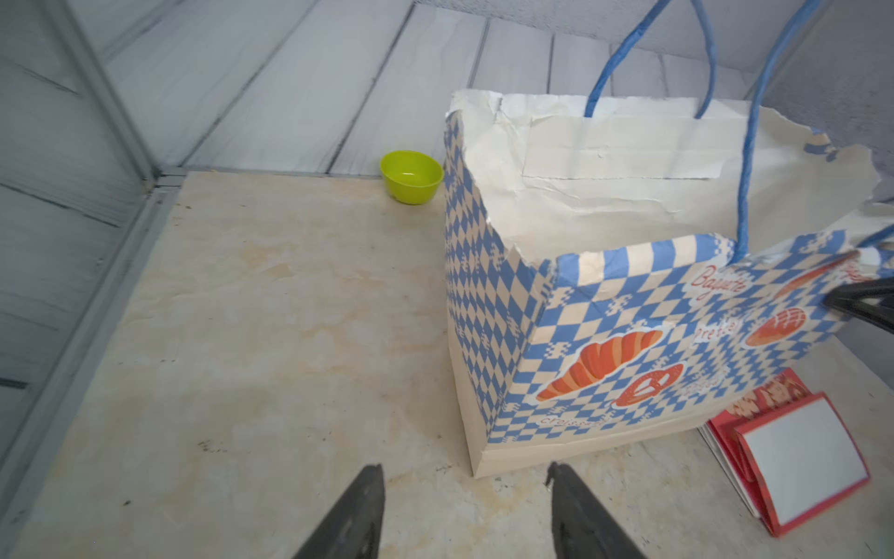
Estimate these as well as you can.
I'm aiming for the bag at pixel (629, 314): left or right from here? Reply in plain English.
Hmm, right.
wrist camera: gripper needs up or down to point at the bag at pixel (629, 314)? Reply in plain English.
Up, in the camera frame.
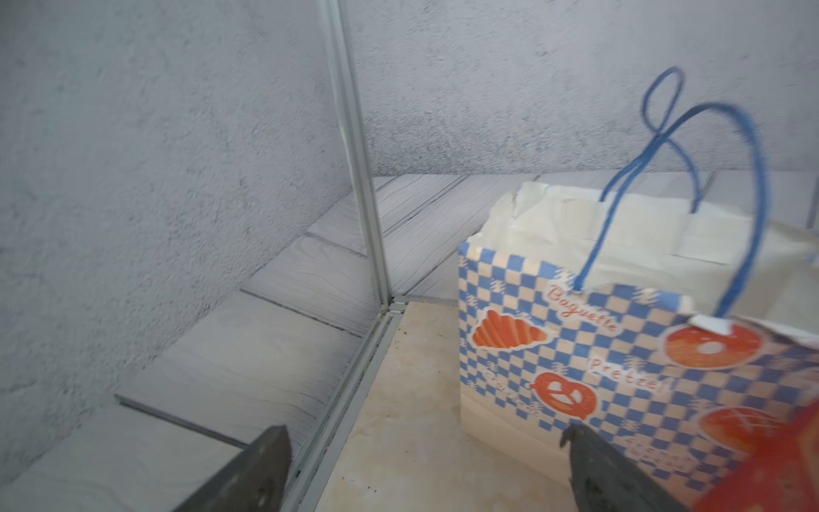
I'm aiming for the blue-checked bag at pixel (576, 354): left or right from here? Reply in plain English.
Hmm, right.
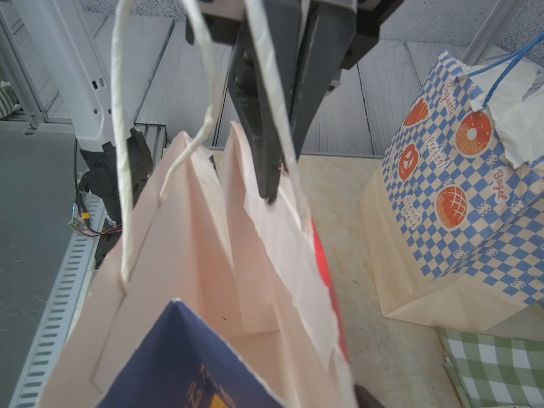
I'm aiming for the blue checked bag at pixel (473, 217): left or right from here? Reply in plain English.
Hmm, right.
